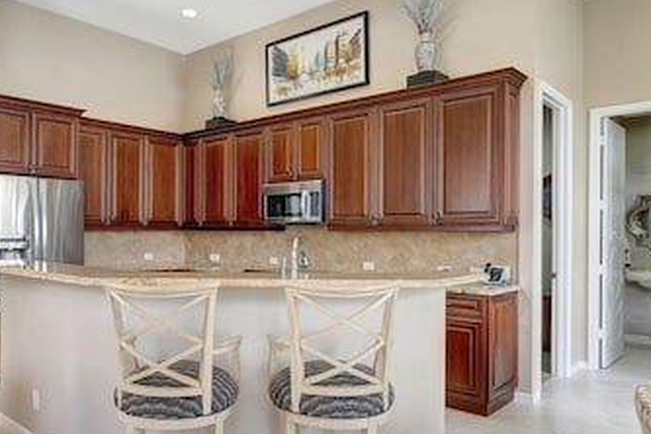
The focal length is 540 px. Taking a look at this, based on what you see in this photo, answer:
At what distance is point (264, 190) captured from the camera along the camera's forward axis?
556 centimetres

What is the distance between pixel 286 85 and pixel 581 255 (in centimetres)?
335

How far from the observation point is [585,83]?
5.49m

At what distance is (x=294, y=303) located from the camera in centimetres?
196

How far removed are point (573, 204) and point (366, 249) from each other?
1907 mm

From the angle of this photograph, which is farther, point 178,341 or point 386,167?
point 386,167

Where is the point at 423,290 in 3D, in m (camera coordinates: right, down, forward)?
(0.47, 0.37, 2.72)

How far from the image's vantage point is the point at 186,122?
22.6ft

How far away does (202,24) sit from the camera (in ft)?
19.8

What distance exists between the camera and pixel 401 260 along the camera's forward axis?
5035 mm

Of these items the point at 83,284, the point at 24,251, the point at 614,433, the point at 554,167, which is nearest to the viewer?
the point at 83,284

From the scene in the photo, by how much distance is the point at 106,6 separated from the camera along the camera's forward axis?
5.44 m

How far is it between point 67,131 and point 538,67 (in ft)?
13.6

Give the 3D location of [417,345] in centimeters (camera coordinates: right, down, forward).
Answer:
(43, 63, 267)

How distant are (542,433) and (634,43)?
3.59 metres

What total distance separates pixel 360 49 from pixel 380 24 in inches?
10.9

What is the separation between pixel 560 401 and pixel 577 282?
135cm

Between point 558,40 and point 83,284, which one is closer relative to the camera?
point 83,284

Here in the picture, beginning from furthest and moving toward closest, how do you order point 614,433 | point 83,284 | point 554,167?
1. point 554,167
2. point 614,433
3. point 83,284

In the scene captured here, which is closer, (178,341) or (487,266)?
(178,341)

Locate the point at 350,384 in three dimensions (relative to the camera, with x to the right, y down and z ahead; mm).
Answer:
(91, 668, 2124)

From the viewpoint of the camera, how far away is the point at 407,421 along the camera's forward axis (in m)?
2.63

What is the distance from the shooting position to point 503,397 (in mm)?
4147
